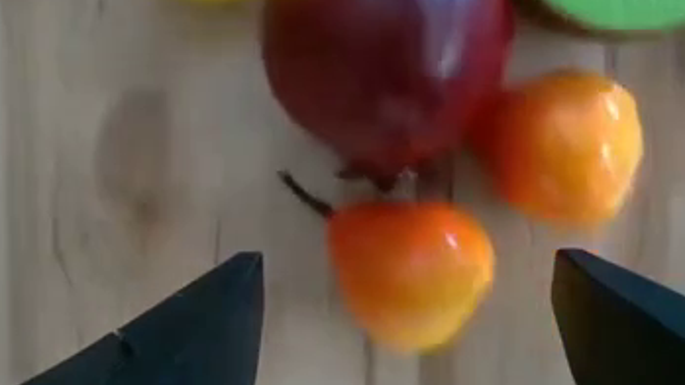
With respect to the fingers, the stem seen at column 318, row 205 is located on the left.
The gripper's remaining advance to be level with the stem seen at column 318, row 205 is 3.8 centimetres.
